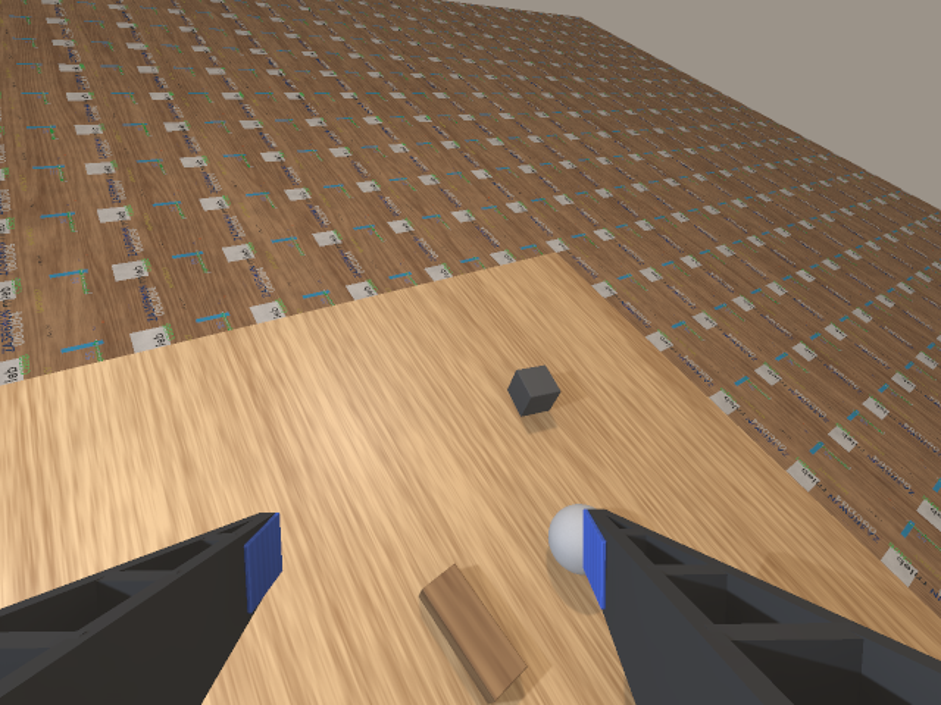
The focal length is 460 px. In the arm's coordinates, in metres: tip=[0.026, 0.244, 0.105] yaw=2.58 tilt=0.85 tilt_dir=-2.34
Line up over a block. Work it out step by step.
Block: pixel (472, 633)
Going straight down, the gripper lands at: (377, 666)
Error right in the picture ≈ 0.049 m
Error up in the picture ≈ 0.013 m
Picture right, in the arm's axes = (cos(yaw), sin(yaw)) = (cos(2.58), sin(2.58)) = (-0.846, 0.533)
Picture up, in the arm's axes = (-sin(yaw), cos(yaw)) = (-0.533, -0.846)
Move = error right * picture right + error up * picture up = 0.049 * (-0.846, 0.533) + 0.013 * (-0.533, -0.846) = (-0.048, 0.015) m
New position = tip + move = (0.026, 0.244) + (-0.048, 0.015) = (-0.022, 0.259) m
Distance to move = sqrt((-0.048)^2 + 0.015^2) = 0.050 m
Lined up already (within 0.02 m)? 0.050 >= 0.02, so no
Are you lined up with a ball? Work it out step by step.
Ball: pixel (568, 536)
Going straight down, the gripper lands at: (377, 666)
Error right in the picture ≈ 0.106 m
Error up in the picture ≈ 0.063 m
Picture right, in the arm's axes = (cos(yaw), sin(yaw)) = (cos(2.58), sin(2.58)) = (-0.846, 0.533)
Picture up, in the arm's axes = (-sin(yaw), cos(yaw)) = (-0.533, -0.846)
Move = error right * picture right + error up * picture up = 0.106 * (-0.846, 0.533) + 0.063 * (-0.533, -0.846) = (-0.123, 0.003) m
New position = tip + move = (0.026, 0.244) + (-0.123, 0.003) = (-0.097, 0.247) m
Distance to move = sqrt((-0.123)^2 + 0.003^2) = 0.123 m
Lined up (within 0.02 m)? 0.123 >= 0.02, so no
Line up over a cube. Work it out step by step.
Cube: pixel (532, 389)
Going straight down, the gripper lands at: (377, 666)
Error right in the picture ≈ 0.098 m
Error up in the picture ≈ 0.181 m
Picture right, in the arm's axes = (cos(yaw), sin(yaw)) = (cos(2.58), sin(2.58)) = (-0.846, 0.533)
Picture up, in the arm's axes = (-sin(yaw), cos(yaw)) = (-0.533, -0.846)
Move = error right * picture right + error up * picture up = 0.098 * (-0.846, 0.533) + 0.181 * (-0.533, -0.846) = (-0.179, -0.101) m
New position = tip + move = (0.026, 0.244) + (-0.179, -0.101) = (-0.153, 0.143) m
Distance to move = sqrt((-0.179)^2 + (-0.101)^2) = 0.206 m
Lined up already (within 0.02 m)? 0.206 >= 0.02, so no
